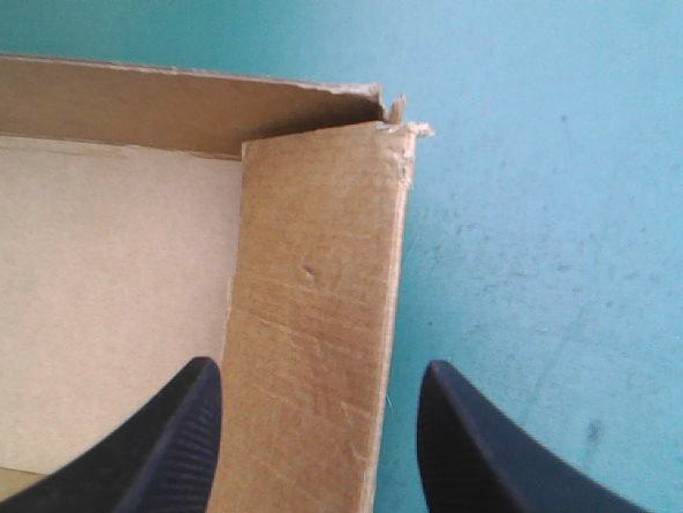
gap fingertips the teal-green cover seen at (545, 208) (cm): 19.4
